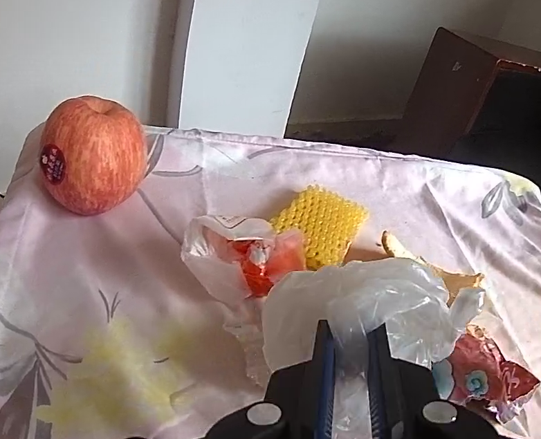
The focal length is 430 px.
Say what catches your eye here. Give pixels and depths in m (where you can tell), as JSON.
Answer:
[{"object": "foil snack wrapper", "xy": [483, 369], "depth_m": 0.199}, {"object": "clear plastic bag", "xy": [375, 310]}, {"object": "yellow foam net", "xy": [321, 225]}, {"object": "red-and-white wrapper", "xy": [259, 264], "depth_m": 0.250}]

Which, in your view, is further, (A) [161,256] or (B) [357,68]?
(B) [357,68]

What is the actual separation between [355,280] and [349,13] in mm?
1187

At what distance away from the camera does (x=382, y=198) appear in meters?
0.37

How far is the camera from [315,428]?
0.241ft

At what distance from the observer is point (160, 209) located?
309mm

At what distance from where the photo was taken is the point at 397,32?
1245 millimetres

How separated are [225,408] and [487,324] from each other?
19.4 cm

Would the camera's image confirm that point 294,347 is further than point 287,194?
No

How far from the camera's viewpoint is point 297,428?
75 millimetres

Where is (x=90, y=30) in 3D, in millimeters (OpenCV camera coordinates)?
(-379, -374, 748)

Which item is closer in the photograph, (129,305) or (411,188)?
(129,305)

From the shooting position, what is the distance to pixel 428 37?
131.0 centimetres

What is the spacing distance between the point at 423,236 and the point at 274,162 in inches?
5.56

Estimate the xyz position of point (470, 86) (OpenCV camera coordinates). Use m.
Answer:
(0.416, -0.288, 0.805)

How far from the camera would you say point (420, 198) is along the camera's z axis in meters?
0.38

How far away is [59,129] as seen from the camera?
25.2cm

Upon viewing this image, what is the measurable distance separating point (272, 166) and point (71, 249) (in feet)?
0.60
